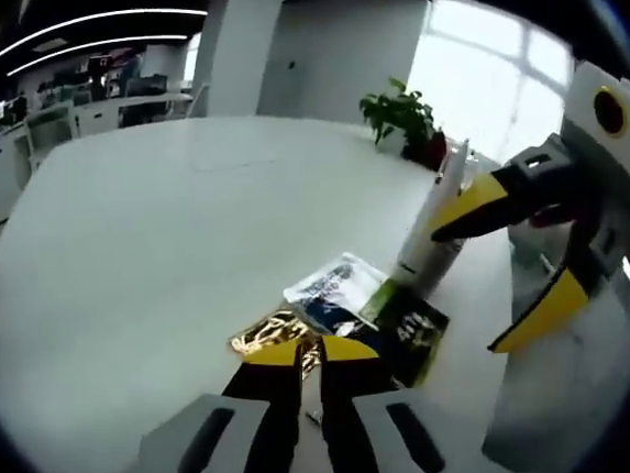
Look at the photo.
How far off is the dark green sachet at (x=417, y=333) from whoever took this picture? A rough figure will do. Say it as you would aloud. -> two hundred eight millimetres
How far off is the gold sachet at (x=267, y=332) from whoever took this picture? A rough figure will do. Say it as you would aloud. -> one hundred eighty-three millimetres
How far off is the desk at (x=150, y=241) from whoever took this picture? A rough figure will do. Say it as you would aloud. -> two hundred twenty-five millimetres
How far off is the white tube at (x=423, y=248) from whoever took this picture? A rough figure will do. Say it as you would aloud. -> two hundred twenty-eight millimetres
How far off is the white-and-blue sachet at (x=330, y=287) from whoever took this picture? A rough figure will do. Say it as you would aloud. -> two hundred forty millimetres
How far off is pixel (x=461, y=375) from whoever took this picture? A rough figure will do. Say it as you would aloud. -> one hundred seventy-two millimetres
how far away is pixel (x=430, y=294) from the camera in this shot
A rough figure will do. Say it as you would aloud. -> two hundred fifty-seven millimetres
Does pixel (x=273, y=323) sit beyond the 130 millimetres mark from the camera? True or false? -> true
